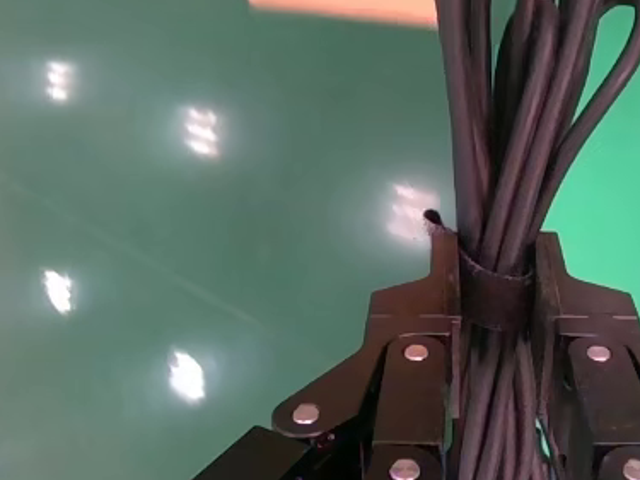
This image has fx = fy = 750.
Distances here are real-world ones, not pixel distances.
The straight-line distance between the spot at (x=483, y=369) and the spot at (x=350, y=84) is 31 cm.
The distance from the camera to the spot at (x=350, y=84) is 44 cm.
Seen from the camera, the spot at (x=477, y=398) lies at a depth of 15 cm.
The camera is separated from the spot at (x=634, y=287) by 34 cm.
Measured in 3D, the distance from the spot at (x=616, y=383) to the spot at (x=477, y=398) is 5 cm.
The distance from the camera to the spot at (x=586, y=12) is 13 cm.
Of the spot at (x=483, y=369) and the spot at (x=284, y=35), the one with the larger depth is the spot at (x=284, y=35).
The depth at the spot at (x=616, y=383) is 11 cm.
